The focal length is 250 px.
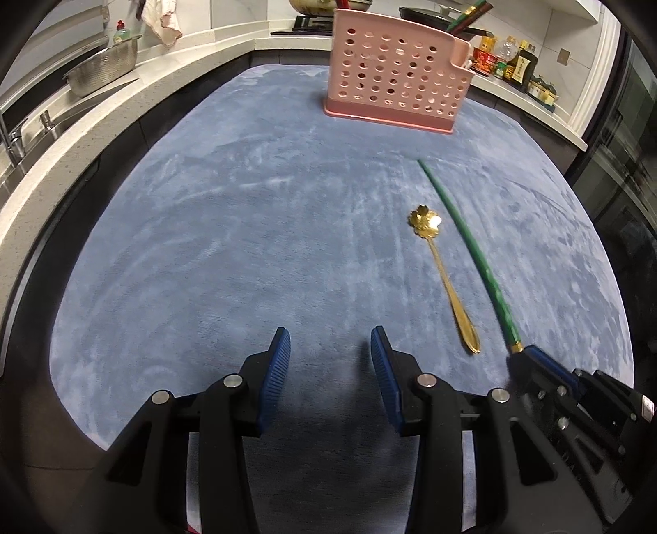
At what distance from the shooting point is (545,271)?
0.18 m

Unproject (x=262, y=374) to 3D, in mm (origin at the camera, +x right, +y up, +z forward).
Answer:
(-24, -39, 84)

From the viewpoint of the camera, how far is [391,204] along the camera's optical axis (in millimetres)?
201

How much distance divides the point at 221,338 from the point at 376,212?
14.3cm

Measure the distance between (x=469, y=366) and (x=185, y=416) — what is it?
0.15 m

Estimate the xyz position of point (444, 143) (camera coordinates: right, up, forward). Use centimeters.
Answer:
(14.9, 16.1, 27.6)

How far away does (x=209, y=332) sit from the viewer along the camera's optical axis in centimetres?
13.5

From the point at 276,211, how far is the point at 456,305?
14.8 centimetres

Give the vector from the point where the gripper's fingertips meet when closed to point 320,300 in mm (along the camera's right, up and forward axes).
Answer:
(-5, 15, 22)

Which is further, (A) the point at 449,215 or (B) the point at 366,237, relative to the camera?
(A) the point at 449,215

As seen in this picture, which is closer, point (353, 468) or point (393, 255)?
point (353, 468)

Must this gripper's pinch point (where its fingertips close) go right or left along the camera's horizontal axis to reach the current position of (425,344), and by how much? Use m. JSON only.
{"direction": "right", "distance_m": 0.059}

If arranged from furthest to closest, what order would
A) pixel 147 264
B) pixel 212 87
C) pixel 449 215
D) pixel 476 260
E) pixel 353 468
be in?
1. pixel 212 87
2. pixel 449 215
3. pixel 476 260
4. pixel 147 264
5. pixel 353 468

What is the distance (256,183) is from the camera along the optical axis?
0.662 feet

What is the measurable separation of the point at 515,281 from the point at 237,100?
0.42m

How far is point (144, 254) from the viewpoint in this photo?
157 mm

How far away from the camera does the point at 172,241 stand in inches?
6.50

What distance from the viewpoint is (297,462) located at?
0.337ft

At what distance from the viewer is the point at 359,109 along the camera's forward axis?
0.27 meters

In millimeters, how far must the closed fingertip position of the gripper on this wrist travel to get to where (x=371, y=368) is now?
33

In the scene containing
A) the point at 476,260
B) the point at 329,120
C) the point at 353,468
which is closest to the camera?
the point at 353,468

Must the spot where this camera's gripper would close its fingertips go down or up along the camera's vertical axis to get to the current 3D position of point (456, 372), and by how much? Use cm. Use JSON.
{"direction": "down", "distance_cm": 3.1}

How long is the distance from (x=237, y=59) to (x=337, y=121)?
48.9 centimetres

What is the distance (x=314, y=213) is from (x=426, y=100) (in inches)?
8.95

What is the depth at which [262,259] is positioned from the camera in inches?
6.42

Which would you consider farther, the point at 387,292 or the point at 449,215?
the point at 449,215

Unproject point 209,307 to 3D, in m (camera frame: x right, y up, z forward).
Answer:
(-0.075, -0.025, 0.143)
